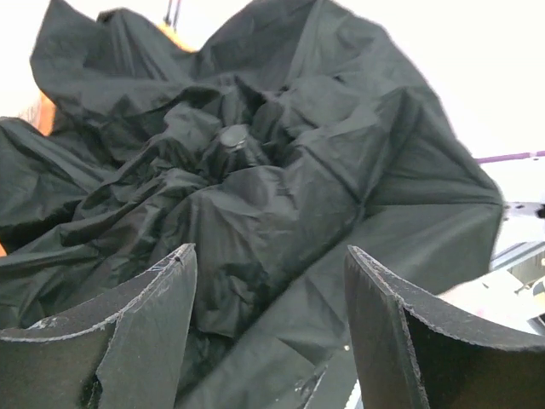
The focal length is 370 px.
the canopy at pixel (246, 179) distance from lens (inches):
10
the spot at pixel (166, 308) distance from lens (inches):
4
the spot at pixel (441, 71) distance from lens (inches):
28
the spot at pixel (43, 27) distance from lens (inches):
17
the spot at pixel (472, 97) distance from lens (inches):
27
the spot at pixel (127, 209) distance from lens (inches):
11
